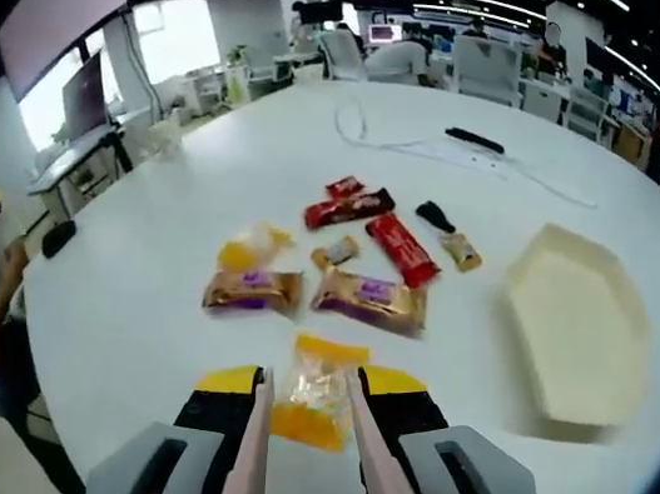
Question: how far away is the white table at column 132, row 310 from the camera in this shot
(Unit: inches) Tell me briefly.
Answer: I'd say 8.2 inches.

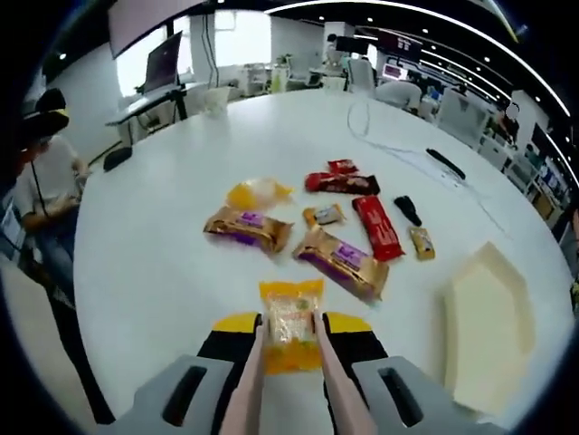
Question: how far away is the spot at column 415, row 334 from the camera in this shot
(Unit: inches) Tell me briefly.
Answer: I'd say 4.8 inches.

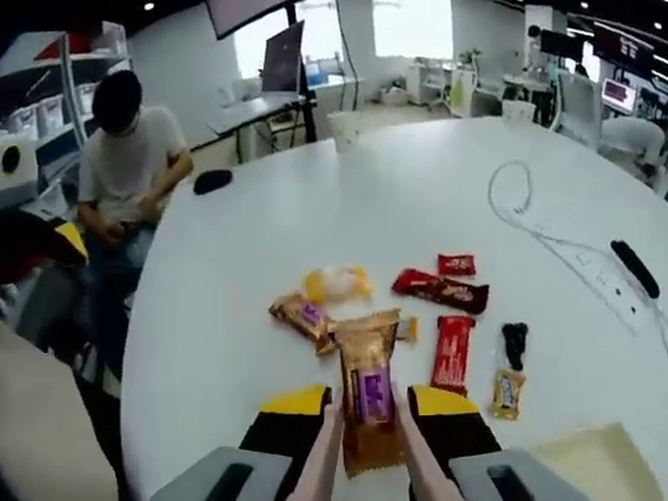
Question: how far away is the orange-brown snack packet at column 366, row 379 from the camera in this shot
(Unit: inches) Tell me briefly.
Answer: I'd say 4.6 inches.

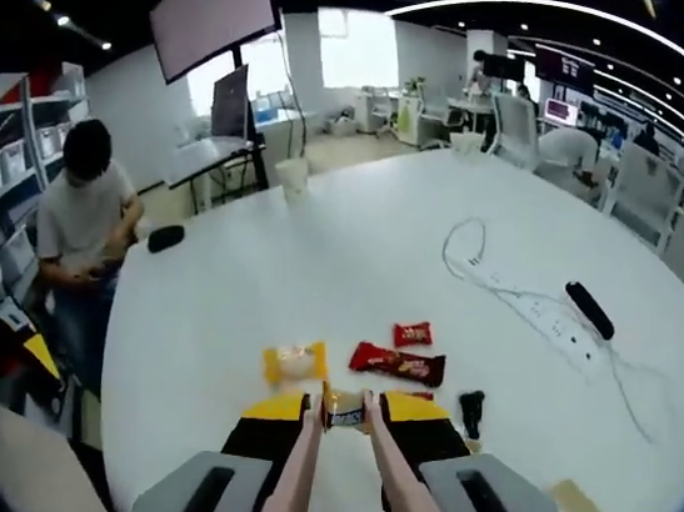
Question: how far away is the spot at column 490, row 136 from the camera in this shot
(Unit: inches) Tell me briefly.
Answer: I'd say 131.1 inches.

